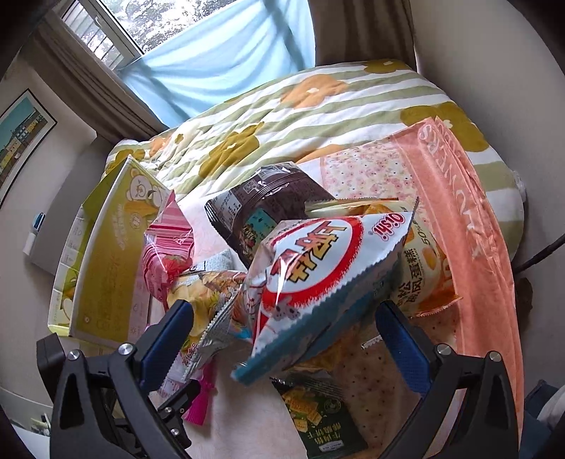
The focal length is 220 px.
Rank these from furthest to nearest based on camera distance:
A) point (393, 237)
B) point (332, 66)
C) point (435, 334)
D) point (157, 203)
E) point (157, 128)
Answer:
1. point (157, 128)
2. point (332, 66)
3. point (157, 203)
4. point (435, 334)
5. point (393, 237)

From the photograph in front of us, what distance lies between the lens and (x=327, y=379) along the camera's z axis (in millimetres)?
146

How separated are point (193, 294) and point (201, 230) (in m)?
0.142

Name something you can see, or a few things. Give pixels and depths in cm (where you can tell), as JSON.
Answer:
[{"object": "orange towel", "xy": [469, 226]}, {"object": "white-and-red Oishi bag", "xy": [317, 261], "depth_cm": 8.3}, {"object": "striped quilt", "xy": [282, 117], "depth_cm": 67.9}, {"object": "green cracker pack", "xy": [314, 416], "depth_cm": 13.1}]

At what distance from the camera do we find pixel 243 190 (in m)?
0.181

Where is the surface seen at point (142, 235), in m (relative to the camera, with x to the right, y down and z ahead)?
(-0.206, -0.008, 0.272)

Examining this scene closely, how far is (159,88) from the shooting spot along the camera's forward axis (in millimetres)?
998

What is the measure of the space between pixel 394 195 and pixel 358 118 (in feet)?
1.516

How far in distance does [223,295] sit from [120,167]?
324mm

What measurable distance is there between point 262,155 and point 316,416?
2.025 ft

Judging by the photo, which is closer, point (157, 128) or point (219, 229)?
point (219, 229)

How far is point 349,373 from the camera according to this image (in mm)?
146

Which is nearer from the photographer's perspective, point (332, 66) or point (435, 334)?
point (435, 334)

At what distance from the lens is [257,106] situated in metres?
0.796

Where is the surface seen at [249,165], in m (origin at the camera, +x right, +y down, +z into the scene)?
(-0.096, -0.219, 0.601)

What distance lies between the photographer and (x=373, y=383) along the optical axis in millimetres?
134

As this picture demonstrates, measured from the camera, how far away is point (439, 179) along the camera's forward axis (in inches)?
7.14

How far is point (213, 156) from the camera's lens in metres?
0.733
